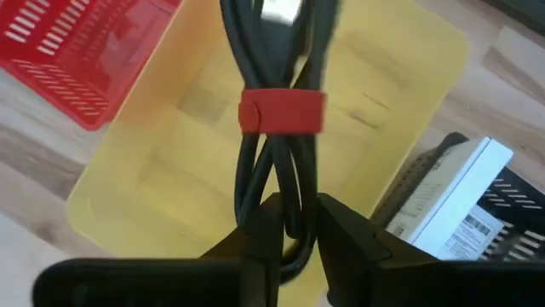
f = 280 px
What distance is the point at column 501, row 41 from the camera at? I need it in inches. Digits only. 9.7
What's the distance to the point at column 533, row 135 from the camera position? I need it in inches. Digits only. 9.7
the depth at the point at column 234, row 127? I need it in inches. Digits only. 10.0
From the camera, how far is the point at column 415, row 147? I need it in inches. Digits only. 9.8
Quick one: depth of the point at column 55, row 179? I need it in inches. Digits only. 10.3
